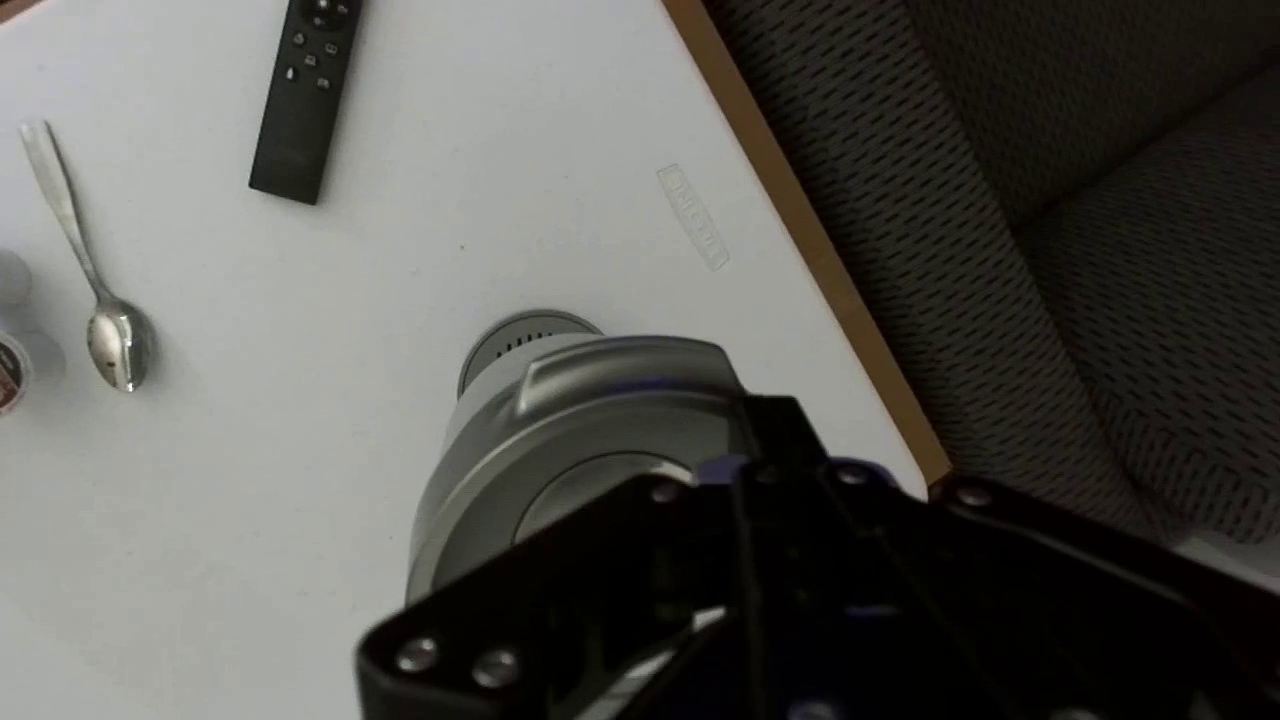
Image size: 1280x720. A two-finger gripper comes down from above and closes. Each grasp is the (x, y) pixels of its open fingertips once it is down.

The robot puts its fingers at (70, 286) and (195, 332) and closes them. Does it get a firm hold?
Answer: No

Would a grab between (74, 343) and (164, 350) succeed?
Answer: Yes

